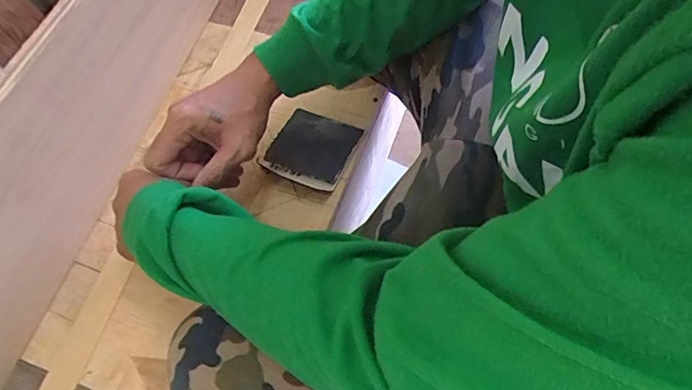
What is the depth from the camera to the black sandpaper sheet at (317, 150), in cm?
58.6
